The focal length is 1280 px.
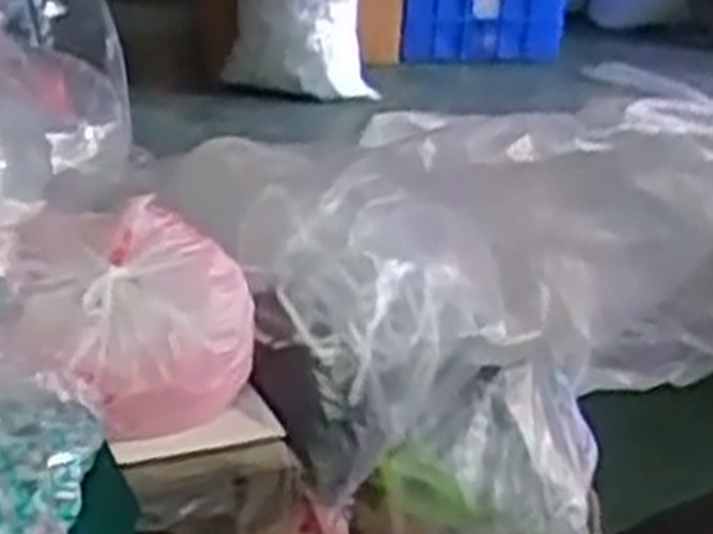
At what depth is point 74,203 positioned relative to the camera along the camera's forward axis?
116.3 centimetres

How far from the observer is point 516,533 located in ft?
3.953

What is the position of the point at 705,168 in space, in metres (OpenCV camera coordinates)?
(0.388, -0.110, 1.473)

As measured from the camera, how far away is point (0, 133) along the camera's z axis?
1057 mm

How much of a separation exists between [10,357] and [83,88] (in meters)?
0.377

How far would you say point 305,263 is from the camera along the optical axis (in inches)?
43.49

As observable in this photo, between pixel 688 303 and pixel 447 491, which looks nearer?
pixel 447 491

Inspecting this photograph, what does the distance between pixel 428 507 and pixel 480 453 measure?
0.227ft

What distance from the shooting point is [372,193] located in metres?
1.141

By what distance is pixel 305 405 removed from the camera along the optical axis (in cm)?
106.3

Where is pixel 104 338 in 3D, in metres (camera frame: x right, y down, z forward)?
(-0.186, 0.053, 0.935)

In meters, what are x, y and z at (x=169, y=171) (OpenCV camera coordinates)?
(-0.188, -0.097, 1.284)

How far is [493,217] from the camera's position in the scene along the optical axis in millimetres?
1360

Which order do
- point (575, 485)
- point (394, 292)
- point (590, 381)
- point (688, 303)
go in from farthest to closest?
point (590, 381) → point (688, 303) → point (575, 485) → point (394, 292)

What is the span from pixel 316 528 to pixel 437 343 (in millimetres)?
189

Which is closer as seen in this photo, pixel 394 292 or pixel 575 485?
pixel 394 292

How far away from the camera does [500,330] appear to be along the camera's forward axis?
1161mm

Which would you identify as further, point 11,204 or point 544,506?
point 544,506

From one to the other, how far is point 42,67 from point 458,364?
45.8 centimetres

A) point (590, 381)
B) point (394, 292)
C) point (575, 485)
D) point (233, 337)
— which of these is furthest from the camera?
point (590, 381)

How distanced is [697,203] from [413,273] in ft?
1.665

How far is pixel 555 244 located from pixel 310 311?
41.7 centimetres

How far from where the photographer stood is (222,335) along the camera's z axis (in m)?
0.997
